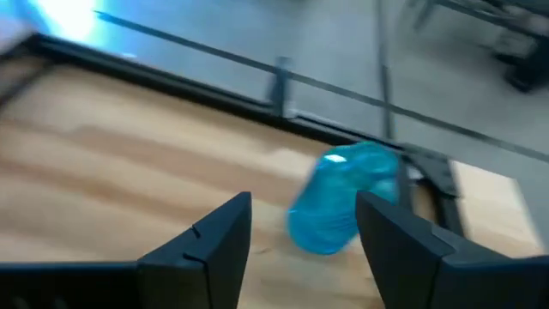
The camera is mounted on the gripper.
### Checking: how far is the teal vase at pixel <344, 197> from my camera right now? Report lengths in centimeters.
19.8 centimeters.

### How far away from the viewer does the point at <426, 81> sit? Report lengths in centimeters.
223.2 centimeters.

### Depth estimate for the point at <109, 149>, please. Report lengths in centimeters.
26.8 centimeters.

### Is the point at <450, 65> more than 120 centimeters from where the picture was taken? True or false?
True.

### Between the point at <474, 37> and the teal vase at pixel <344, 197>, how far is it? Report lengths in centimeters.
370.5 centimeters.

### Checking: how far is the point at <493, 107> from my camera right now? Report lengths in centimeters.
220.1 centimeters.

